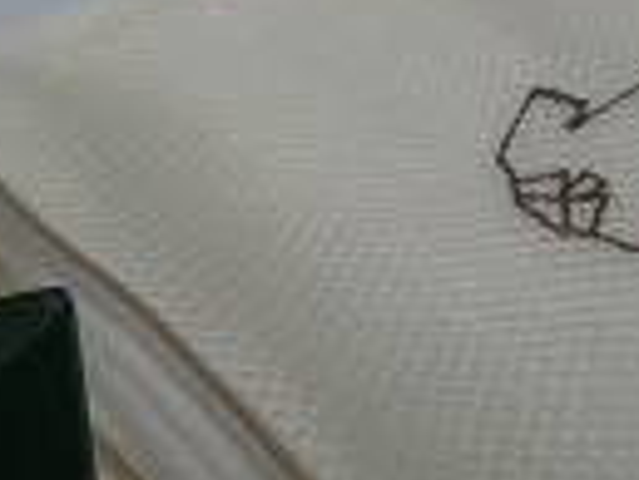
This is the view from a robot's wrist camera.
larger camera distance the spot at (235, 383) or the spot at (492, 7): spot at (492, 7)
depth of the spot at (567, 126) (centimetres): 23.1
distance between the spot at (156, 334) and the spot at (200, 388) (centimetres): 1.7
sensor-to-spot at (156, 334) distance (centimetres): 20.0
